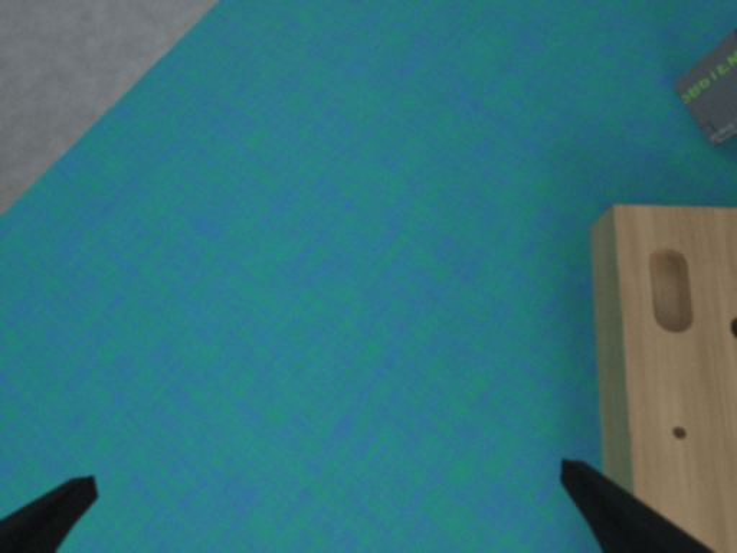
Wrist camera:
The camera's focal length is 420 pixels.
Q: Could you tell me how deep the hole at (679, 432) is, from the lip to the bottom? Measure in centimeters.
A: 0.4 cm.
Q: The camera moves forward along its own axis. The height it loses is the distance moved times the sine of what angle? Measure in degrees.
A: 73 degrees.
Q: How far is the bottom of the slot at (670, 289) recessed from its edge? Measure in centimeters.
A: 0.8 cm.
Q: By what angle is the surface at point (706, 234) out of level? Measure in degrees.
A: 0 degrees.
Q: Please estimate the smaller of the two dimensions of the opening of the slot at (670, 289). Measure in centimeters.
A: 1.5 cm.
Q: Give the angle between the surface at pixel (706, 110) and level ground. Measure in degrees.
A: 70 degrees.
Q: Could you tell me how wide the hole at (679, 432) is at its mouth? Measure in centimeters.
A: 0.5 cm.
